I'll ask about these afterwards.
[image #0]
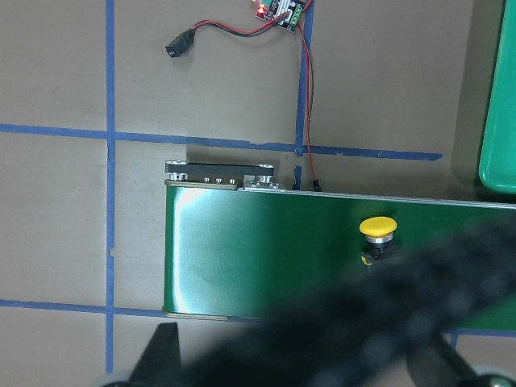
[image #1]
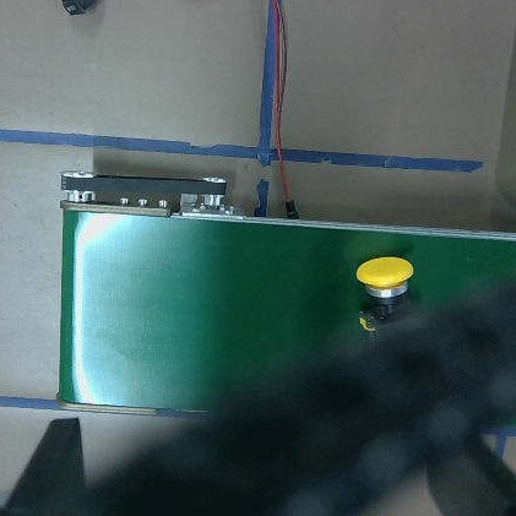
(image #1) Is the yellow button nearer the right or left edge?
right
